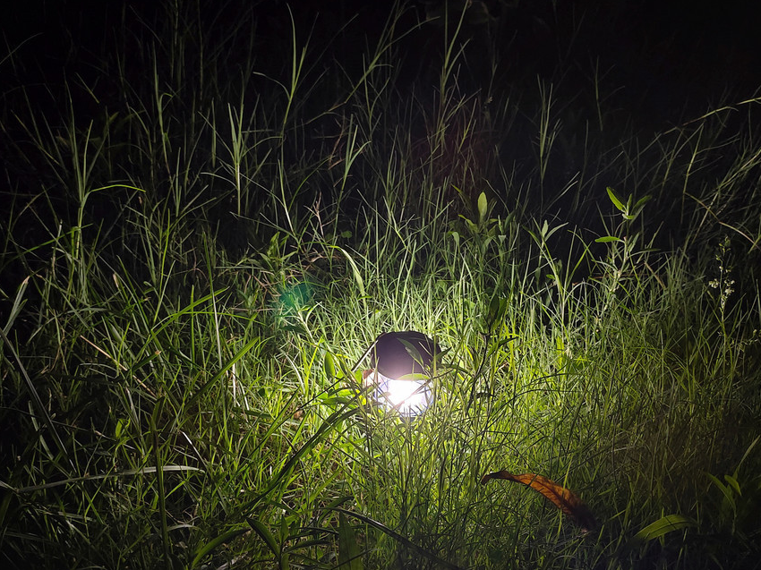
Input: The dry brown leaf near (551, 495) — real length in metres?
Output: roughly 0.14 m
Input: Tell me the distance between the camera and the camping lantern near (404, 371). Use metres.
Output: roughly 1.29 m
Input: I'd like to know the distance between the dry brown leaf near (551, 495) and the lantern top cap near (405, 353). Use metres.
Output: roughly 0.30 m
Input: As seen in the photo, which lies farther from the camera: the dry brown leaf near (551, 495) or the lantern top cap near (405, 353)?
Output: the lantern top cap
Input: Is the camping lantern near (404, 371)'s width bigger than 0.041 m? Answer yes or no.
Output: yes
